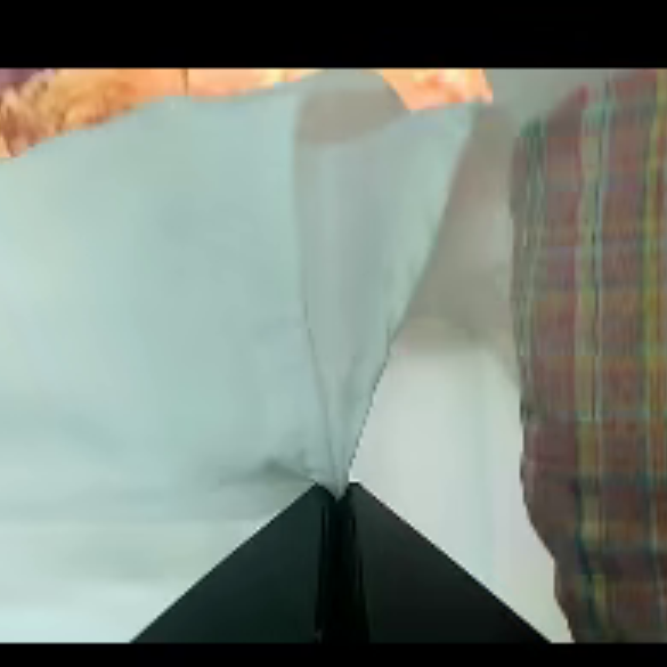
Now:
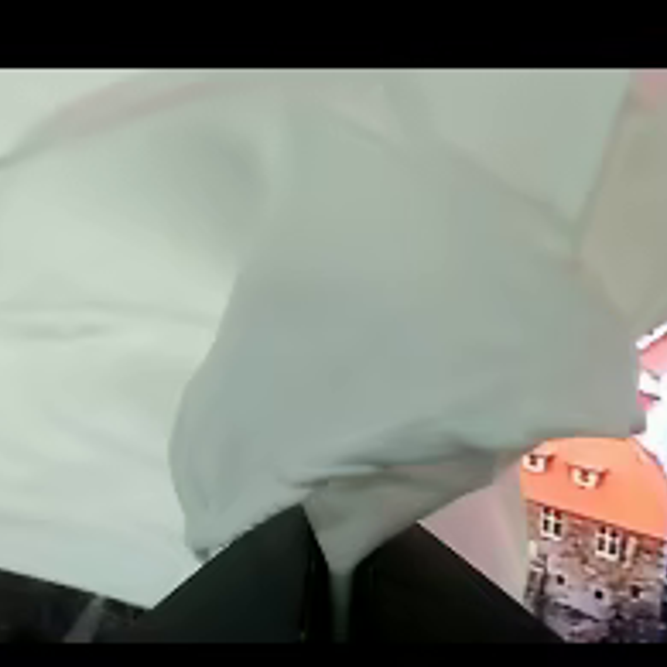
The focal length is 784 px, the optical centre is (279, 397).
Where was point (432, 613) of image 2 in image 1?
on the gripper
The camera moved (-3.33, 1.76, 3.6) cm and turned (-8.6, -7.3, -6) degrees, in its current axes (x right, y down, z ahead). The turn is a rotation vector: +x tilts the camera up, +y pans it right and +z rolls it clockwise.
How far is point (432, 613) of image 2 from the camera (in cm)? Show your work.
In image 1: it moves with the camera, so can't triangulate
Depth by eye: about 11.1 cm
